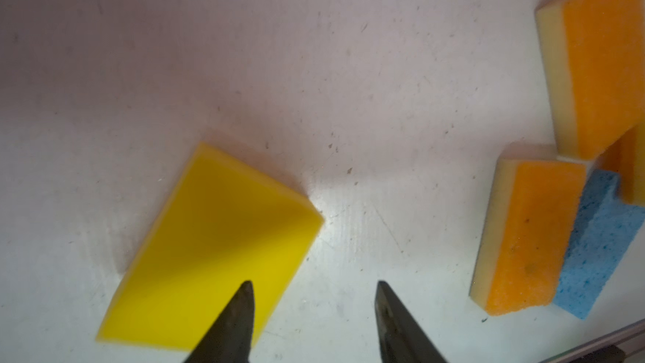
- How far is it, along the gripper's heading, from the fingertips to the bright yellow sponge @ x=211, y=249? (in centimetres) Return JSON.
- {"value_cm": 2.3}
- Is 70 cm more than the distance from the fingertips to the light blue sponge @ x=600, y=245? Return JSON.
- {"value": true}
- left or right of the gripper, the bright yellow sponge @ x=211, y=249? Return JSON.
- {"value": "left"}
